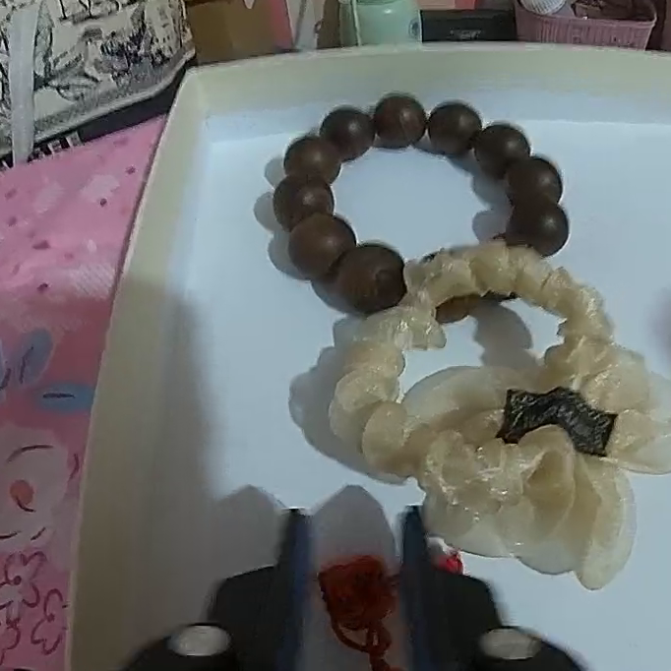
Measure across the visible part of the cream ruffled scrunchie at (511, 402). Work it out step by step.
Actual size ≈ 7.3 cm
Opposite edges: (369, 318), (629, 486)
Size in the image = √((629 - 369)² + (486 - 318)²) = 310 px
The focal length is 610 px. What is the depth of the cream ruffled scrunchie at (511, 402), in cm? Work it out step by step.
Depth = focal length · actual size / size in the image = 610 · 7.3 / 310 = 14.4 cm
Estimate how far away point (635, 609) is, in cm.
12.5
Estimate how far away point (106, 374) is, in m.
0.129
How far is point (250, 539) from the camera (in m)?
0.141
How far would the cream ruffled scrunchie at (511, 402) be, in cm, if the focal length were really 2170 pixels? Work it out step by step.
Depth = focal length · actual size / size in the image = 2170 · 7.3 / 310 = 51.1 cm
